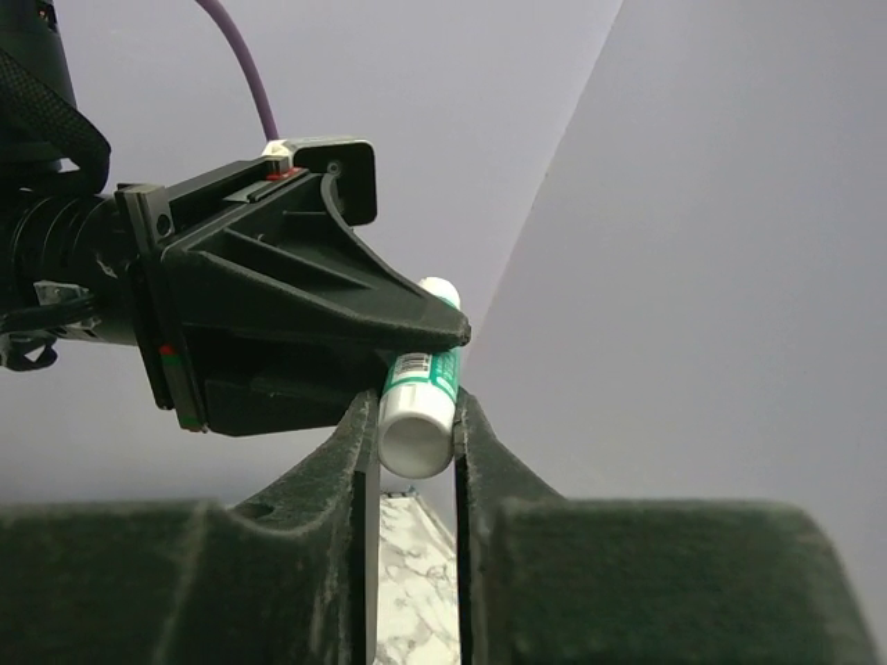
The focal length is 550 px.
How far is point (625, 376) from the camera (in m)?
0.693
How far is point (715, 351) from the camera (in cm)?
61.0
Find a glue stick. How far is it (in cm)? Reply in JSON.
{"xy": [417, 409], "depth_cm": 11.9}
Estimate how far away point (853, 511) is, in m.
0.499
